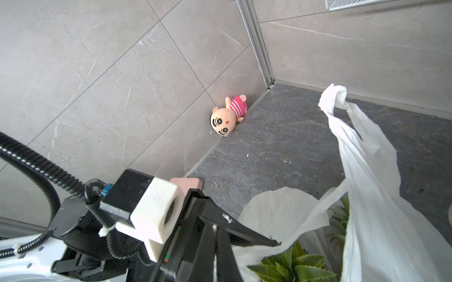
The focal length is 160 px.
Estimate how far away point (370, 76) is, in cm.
42.3
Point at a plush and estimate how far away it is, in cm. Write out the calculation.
Pixel: (225, 116)
Edge pixels: (213, 129), (245, 96)
Size in the image = √((245 - 213)² + (129 - 96)²) = 46 px
Real size ≈ 19.1 cm
Distance = focal length × real size / size in the image = 160 × 19.1 / 46 = 66.4 cm
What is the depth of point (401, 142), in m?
0.36
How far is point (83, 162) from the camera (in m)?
0.53
